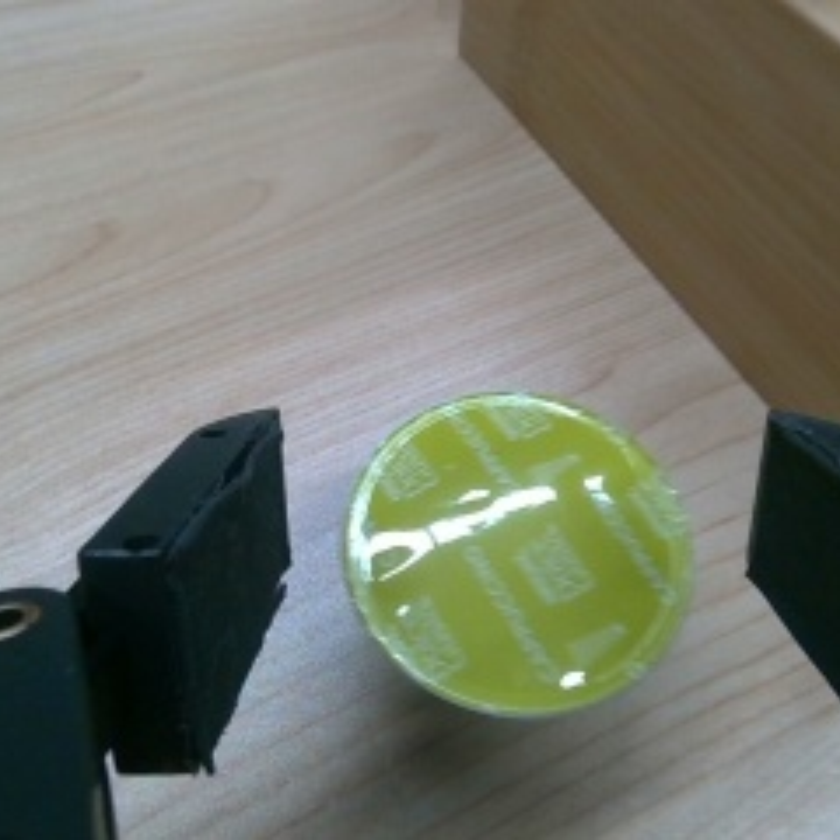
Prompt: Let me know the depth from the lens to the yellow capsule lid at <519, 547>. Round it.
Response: 11 cm

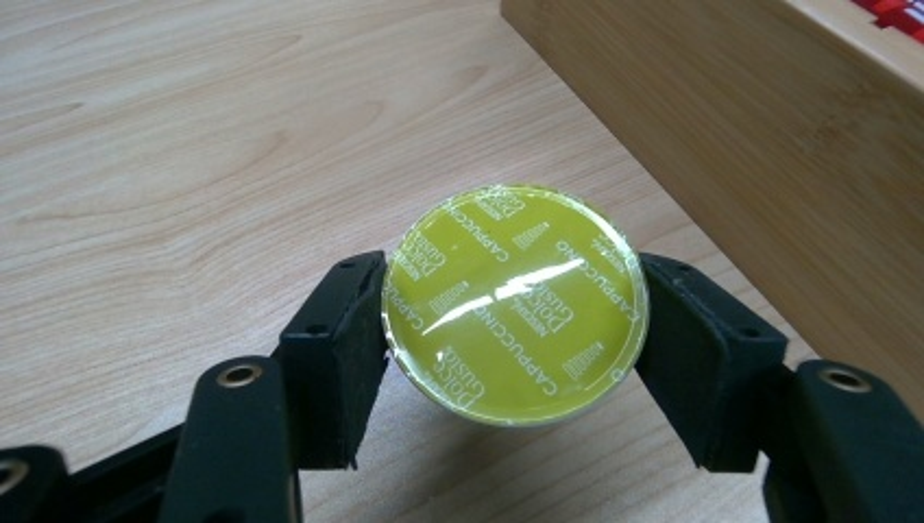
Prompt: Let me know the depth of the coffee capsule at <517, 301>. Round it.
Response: 8 cm

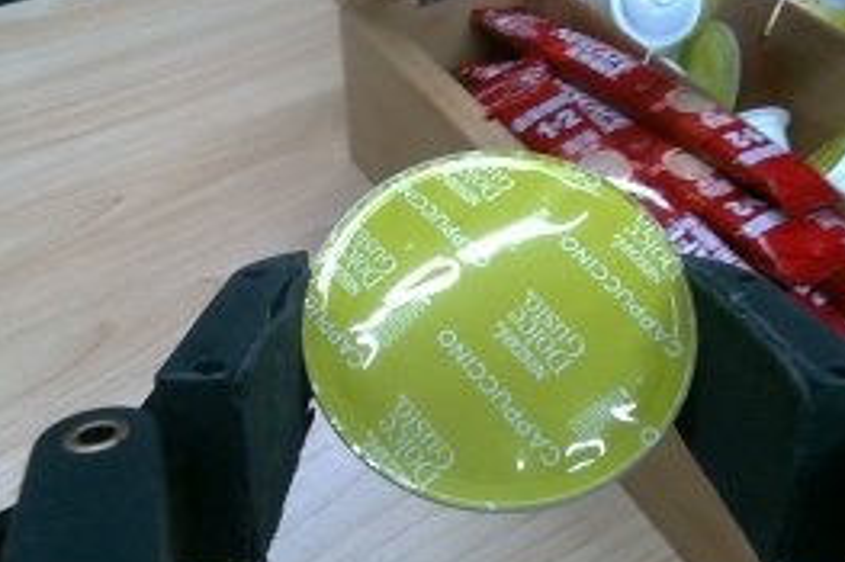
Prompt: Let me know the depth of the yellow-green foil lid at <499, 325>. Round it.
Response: 8 cm

